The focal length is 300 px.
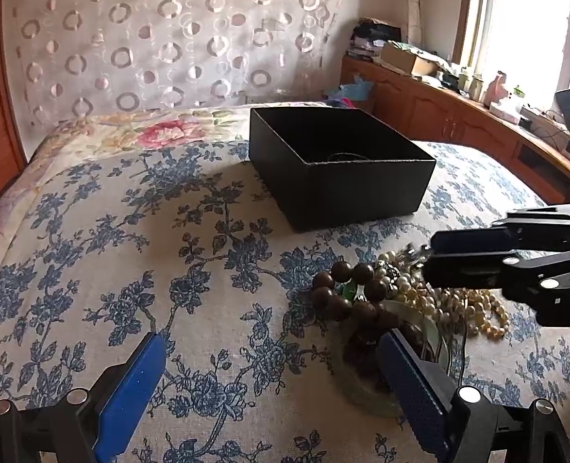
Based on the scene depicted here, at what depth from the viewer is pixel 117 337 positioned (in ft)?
0.458

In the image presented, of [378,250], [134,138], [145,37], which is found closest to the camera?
[378,250]

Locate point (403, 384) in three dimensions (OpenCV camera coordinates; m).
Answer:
(0.040, 0.050, 0.085)

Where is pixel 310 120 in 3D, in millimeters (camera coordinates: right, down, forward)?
(27, -116, 296)

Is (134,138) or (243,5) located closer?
(134,138)

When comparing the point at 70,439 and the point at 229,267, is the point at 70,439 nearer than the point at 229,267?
Yes

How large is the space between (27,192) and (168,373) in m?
0.803

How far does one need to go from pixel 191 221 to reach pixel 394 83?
185.8 cm

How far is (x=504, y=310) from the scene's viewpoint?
175 mm

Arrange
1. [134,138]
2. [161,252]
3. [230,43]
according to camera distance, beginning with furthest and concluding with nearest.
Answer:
1. [230,43]
2. [134,138]
3. [161,252]

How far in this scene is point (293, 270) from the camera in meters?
0.194

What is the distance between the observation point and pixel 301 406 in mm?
125

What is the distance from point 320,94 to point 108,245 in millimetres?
2243

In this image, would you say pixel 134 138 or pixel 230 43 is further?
pixel 230 43

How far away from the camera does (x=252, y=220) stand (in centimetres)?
23.0

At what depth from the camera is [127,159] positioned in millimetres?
295

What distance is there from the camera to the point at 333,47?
194.0 cm

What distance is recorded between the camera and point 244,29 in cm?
167.3

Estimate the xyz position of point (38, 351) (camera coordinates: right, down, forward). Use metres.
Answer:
(-0.145, 0.067, 0.120)

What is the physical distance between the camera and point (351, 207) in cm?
22.3

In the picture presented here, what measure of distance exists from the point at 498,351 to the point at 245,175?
260 millimetres

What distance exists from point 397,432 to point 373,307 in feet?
0.220

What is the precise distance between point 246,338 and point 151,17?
80.92 inches
